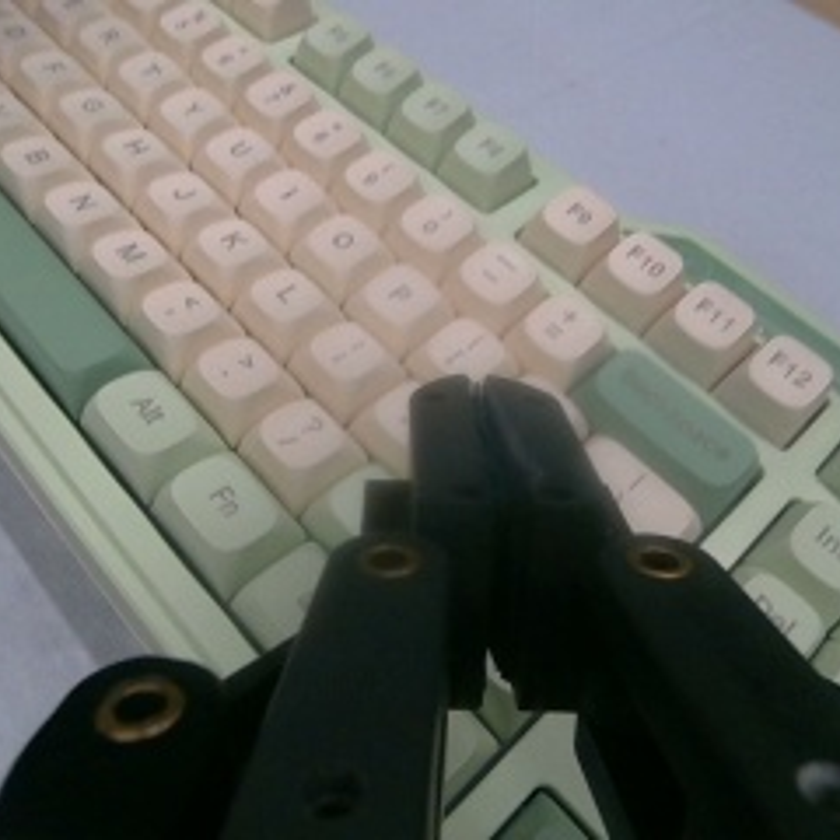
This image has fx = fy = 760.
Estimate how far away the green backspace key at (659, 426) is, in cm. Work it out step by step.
Actual size ≈ 3.5 cm
Opposite edges: (596, 372), (739, 496)
Size in pixels = sqrt((739 - 596)^2 + (496 - 372)^2) = 189 px
Distance = focal length * actual size / size in pixels = 760 * 3.5 / 189 = 14.1 cm
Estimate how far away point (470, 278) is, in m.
0.162
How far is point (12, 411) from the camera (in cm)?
14.3
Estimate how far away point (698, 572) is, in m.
0.070
